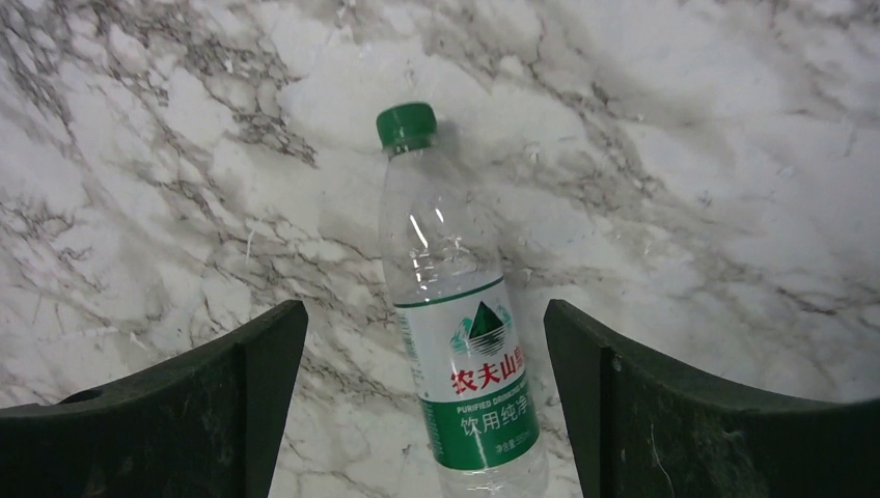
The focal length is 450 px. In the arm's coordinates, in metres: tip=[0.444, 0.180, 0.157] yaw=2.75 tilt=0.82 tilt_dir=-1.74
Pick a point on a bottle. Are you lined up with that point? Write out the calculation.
Bottle: at (441, 259)
Going straight down, the gripper lands at: (472, 269)
Offset right in the picture: about -0.025 m
Offset up in the picture: about 0.002 m
Picture right, in the arm's axes = (cos(yaw), sin(yaw)) = (cos(2.75), sin(2.75)) = (-0.924, 0.382)
Picture up, in the arm's axes = (-sin(yaw), cos(yaw)) = (-0.382, -0.924)
Move = offset right * picture right + offset up * picture up = -0.025 * (-0.924, 0.382) + 0.002 * (-0.382, -0.924) = (0.022, -0.011) m
Target = tip + move = (0.444, 0.180) + (0.022, -0.011) = (0.466, 0.169) m
Distance to move = sqrt(0.022^2 + (-0.011)^2) = 0.025 m
Lined up (within 0.02 m)? 0.025 >= 0.02, so no
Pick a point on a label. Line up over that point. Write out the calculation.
Label: at (460, 331)
Going straight down, the gripper lands at: (472, 269)
Offset right in the picture: about -0.002 m
Offset up in the picture: about -0.028 m
Picture right, in the arm's axes = (cos(yaw), sin(yaw)) = (cos(2.75), sin(2.75)) = (-0.924, 0.382)
Picture up, in the arm's axes = (-sin(yaw), cos(yaw)) = (-0.382, -0.924)
Move = offset right * picture right + offset up * picture up = -0.002 * (-0.924, 0.382) + (-0.028) * (-0.382, -0.924) = (0.013, 0.025) m
Target = tip + move = (0.444, 0.180) + (0.013, 0.025) = (0.457, 0.205) m
Distance to move = sqrt(0.013^2 + 0.025^2) = 0.028 m
Lined up to begin with (within 0.02 m)? 0.028 >= 0.02, so no
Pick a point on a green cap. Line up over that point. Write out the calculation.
Green cap: at (405, 121)
Going straight down, the gripper lands at: (472, 269)
Offset right in the picture: about -0.032 m
Offset up in the picture: about 0.079 m
Picture right, in the arm's axes = (cos(yaw), sin(yaw)) = (cos(2.75), sin(2.75)) = (-0.924, 0.382)
Picture up, in the arm's axes = (-sin(yaw), cos(yaw)) = (-0.382, -0.924)
Move = offset right * picture right + offset up * picture up = -0.032 * (-0.924, 0.382) + 0.079 * (-0.382, -0.924) = (-0.001, -0.085) m
Target = tip + move = (0.444, 0.180) + (-0.001, -0.085) = (0.443, 0.095) m
Distance to move = sqrt((-0.001)^2 + (-0.085)^2) = 0.085 m
Lined up to begin with (within 0.02 m)? 0.085 >= 0.02, so no
